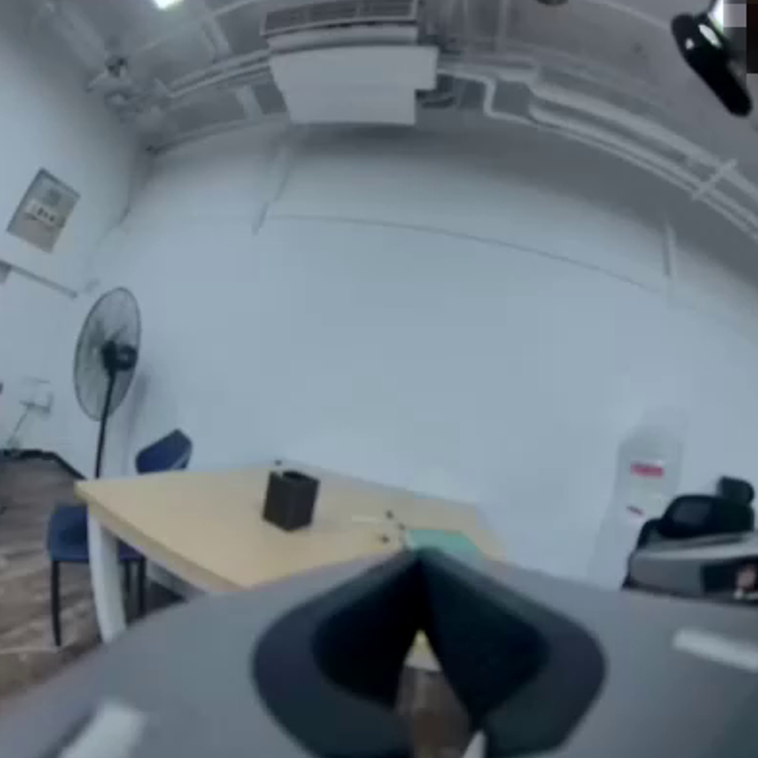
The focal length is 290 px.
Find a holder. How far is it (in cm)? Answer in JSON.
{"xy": [289, 497], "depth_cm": 58.2}
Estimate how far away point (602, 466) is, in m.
1.273
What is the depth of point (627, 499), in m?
1.154
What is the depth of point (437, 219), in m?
1.450
